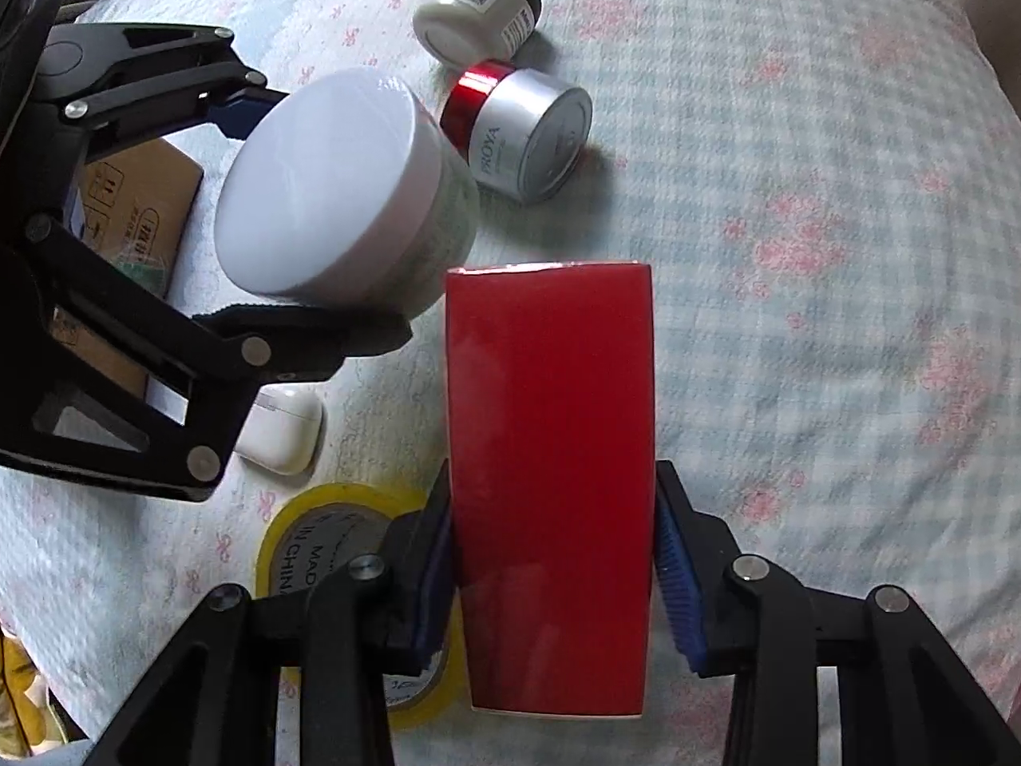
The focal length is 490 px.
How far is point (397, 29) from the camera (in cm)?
25.2
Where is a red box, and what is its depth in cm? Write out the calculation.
Location: (550, 484)
Opposite edges: (452, 492), (654, 488)
Span in pixels = sqrt((654 - 452)^2 + (492 - 488)^2) = 202 px
Real span: about 4.1 cm
Depth = focal length * real span / span in pixels = 490 * 4.1 / 202 = 9.9 cm
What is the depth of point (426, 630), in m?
0.07
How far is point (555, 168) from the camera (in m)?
0.21
